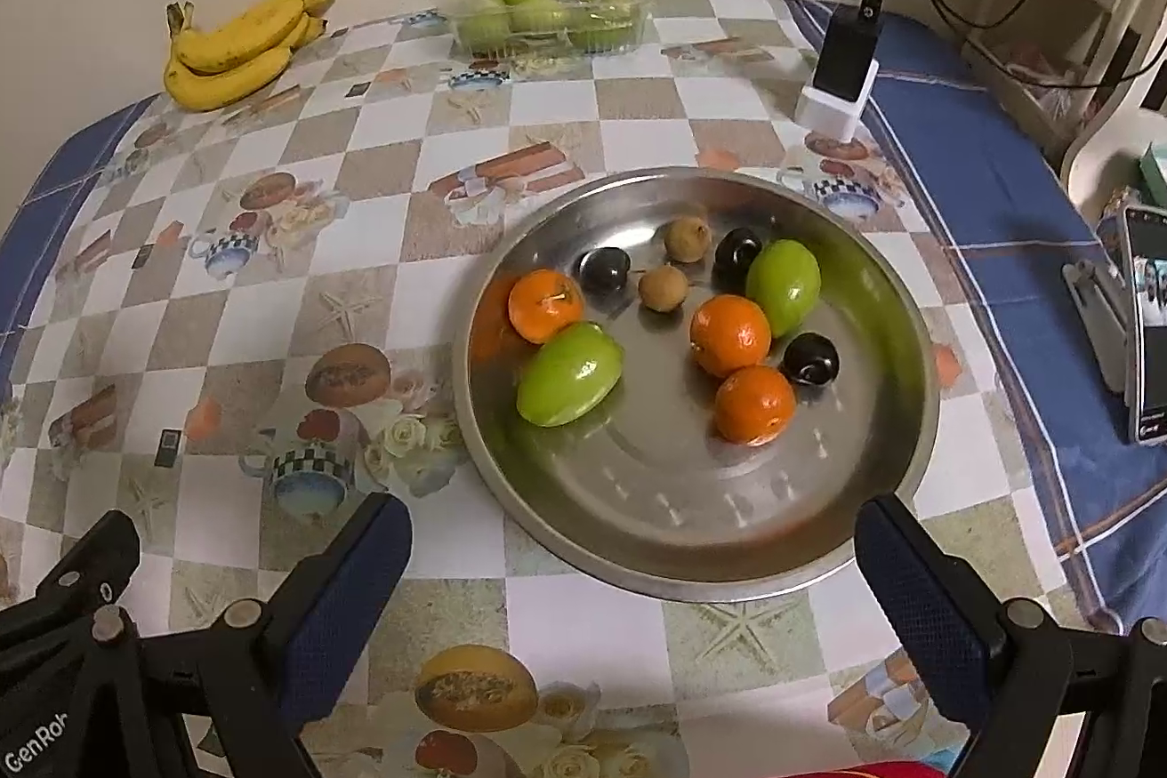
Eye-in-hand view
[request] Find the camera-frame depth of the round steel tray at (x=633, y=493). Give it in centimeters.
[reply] 24.0 cm
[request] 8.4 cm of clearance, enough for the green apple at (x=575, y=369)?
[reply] yes
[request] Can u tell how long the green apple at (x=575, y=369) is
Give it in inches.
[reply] 2.1 in
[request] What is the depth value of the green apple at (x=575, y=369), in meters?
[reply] 0.238 m
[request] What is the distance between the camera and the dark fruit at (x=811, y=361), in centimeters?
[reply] 25.4 cm
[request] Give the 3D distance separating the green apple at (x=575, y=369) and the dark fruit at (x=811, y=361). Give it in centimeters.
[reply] 11.3 cm
